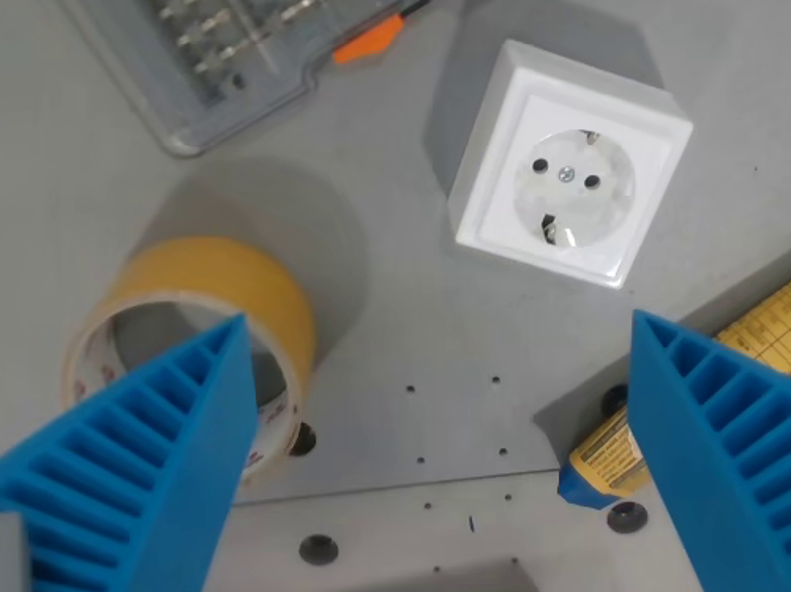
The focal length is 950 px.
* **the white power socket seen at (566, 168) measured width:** 2.7 in
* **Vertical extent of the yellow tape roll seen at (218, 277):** 2.1 in
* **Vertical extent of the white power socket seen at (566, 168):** 2.0 in
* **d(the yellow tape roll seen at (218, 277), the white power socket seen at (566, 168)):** 5.0 in
